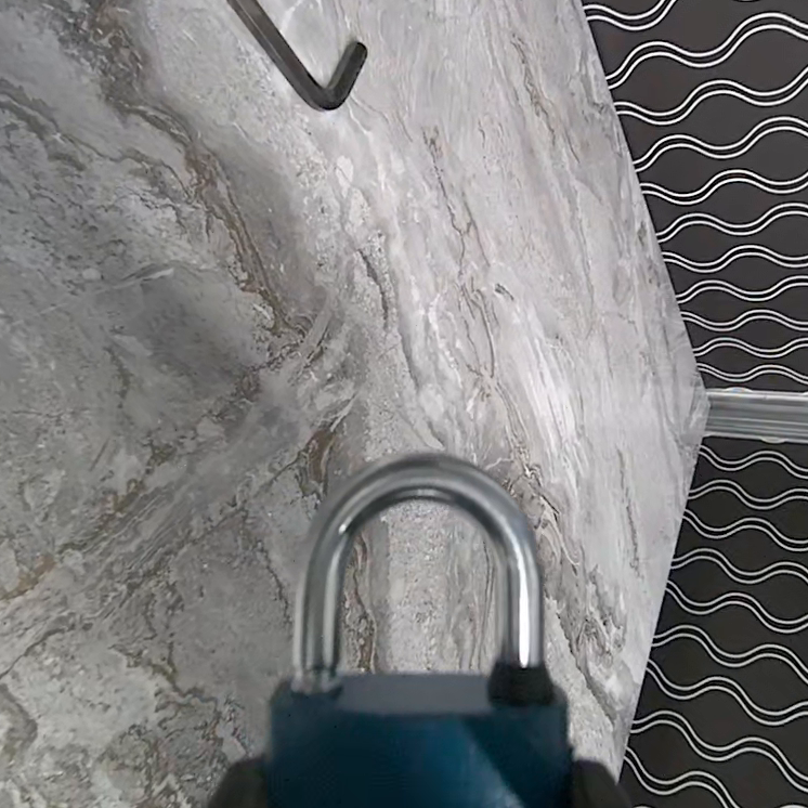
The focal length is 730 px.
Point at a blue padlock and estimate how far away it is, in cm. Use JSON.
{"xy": [415, 767], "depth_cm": 8.3}
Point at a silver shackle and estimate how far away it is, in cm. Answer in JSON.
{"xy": [437, 479], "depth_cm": 8.9}
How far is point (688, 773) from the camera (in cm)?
65.3
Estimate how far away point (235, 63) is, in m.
0.278
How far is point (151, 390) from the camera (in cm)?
25.6
